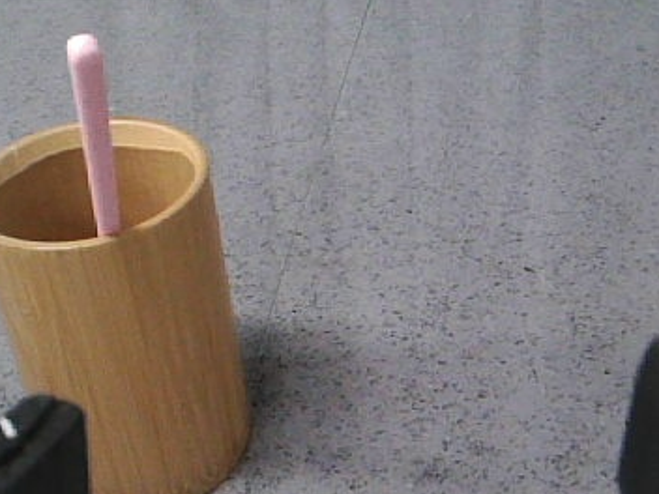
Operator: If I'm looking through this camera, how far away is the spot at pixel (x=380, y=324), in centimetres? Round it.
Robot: 43 centimetres
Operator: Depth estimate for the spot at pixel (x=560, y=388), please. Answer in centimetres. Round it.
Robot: 39 centimetres
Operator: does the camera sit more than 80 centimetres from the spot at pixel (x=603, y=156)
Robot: no
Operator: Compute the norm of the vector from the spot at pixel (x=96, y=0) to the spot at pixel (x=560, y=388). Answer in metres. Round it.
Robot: 0.57 metres
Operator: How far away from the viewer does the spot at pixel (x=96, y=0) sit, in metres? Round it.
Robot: 0.80 metres
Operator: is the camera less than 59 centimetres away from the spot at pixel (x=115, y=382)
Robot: yes
